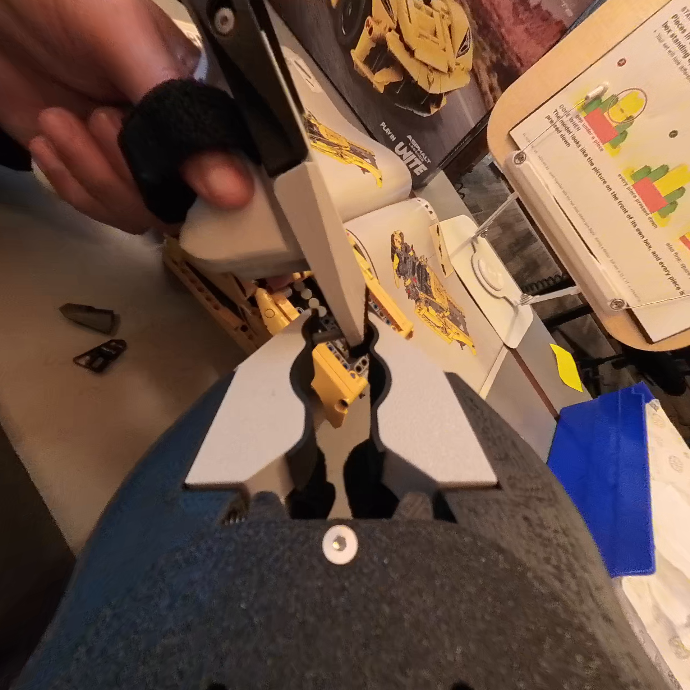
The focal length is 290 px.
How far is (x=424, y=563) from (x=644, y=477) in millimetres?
354

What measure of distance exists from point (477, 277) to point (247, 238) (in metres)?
0.433

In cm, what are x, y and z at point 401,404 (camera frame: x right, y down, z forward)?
(1.6, 1.7, 8.3)

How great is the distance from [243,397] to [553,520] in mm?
78

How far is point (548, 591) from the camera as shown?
0.145ft

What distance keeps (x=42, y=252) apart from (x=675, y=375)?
266.8 centimetres

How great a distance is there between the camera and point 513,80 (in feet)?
1.103

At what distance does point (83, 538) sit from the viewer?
5.24 inches

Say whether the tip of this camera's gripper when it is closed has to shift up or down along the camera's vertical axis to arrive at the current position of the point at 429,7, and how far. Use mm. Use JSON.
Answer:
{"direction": "up", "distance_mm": 379}

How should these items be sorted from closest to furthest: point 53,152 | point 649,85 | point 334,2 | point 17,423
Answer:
point 53,152 → point 17,423 → point 649,85 → point 334,2

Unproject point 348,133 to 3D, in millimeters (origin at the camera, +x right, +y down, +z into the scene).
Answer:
(5, -279, 383)

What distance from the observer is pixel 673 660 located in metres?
0.246

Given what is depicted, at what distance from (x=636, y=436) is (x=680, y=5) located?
0.411 m

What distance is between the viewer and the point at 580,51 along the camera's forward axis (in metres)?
0.295

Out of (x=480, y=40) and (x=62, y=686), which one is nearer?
(x=62, y=686)

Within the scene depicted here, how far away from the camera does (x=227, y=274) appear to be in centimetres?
18.1

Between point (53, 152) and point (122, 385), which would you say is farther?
point (122, 385)

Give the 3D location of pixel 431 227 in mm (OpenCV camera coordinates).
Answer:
(115, -155, 382)

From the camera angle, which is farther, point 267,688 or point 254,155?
point 254,155

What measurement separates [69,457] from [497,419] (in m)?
0.189

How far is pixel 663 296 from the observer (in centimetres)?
30.6

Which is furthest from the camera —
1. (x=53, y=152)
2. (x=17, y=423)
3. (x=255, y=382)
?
(x=17, y=423)

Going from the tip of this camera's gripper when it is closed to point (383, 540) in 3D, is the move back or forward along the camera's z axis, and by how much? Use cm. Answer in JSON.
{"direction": "back", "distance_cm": 10.2}

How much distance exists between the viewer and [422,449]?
7.0 cm

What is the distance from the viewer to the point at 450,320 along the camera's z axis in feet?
1.218

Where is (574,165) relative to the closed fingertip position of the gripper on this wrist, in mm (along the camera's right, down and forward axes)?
(248, -178, 159)

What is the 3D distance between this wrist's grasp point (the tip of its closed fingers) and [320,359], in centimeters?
4.3
